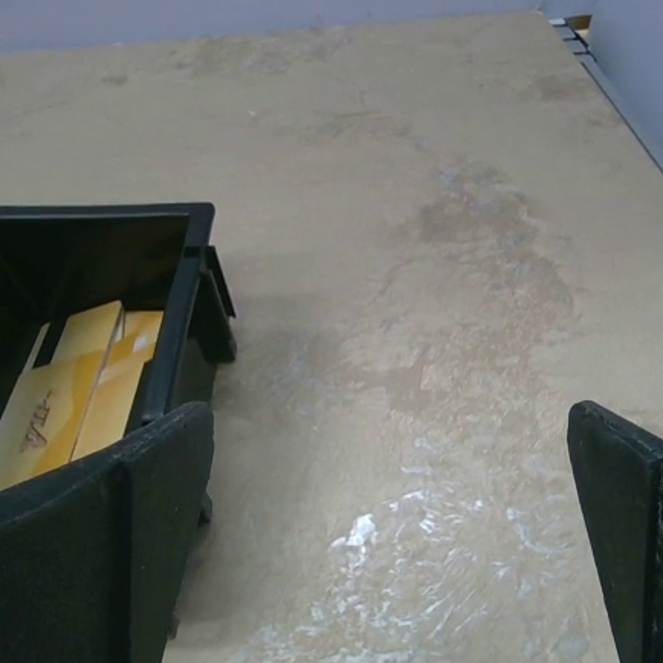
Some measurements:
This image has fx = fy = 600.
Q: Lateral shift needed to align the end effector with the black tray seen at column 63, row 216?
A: Looks like 15.3 cm to the left.
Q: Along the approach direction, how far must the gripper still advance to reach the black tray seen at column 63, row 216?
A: 14.2 cm ahead.
